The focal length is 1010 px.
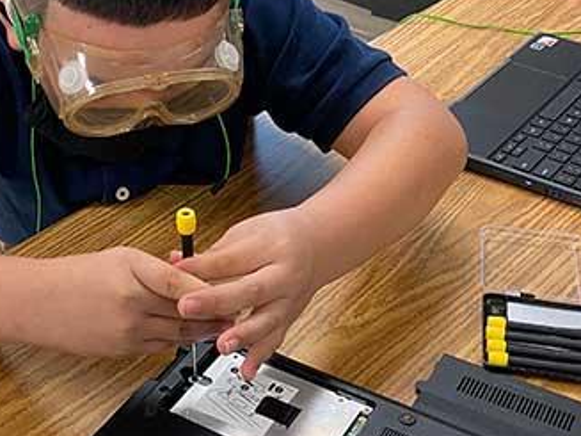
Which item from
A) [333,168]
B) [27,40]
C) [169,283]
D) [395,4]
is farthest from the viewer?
[395,4]

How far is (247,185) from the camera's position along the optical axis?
931 millimetres

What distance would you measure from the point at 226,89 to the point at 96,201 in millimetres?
196

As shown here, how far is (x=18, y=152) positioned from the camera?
3.11 feet

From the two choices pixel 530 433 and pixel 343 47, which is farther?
pixel 343 47

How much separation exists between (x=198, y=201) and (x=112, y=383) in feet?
0.78

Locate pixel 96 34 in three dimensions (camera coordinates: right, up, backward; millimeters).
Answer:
(-148, 140, -759)

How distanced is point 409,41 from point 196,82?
46 centimetres

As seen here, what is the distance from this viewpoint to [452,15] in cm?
124

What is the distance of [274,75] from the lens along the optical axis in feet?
3.24

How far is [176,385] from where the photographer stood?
26.7 inches

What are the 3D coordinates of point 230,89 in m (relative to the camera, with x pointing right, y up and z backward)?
(-0.05, 0.10, -0.81)

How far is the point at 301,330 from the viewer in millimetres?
775

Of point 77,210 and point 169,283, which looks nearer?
point 169,283

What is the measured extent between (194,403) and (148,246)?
21 cm

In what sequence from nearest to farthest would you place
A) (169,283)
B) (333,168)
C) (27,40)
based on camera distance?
(169,283) → (27,40) → (333,168)

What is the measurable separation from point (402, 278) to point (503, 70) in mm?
379

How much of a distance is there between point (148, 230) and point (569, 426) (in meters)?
0.37

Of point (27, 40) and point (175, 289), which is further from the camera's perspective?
point (27, 40)

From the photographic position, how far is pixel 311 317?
79 centimetres

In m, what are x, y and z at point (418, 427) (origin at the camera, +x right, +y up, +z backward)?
(0.08, -0.14, -0.67)

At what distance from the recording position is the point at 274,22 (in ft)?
3.24

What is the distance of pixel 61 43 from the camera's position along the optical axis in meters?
0.77
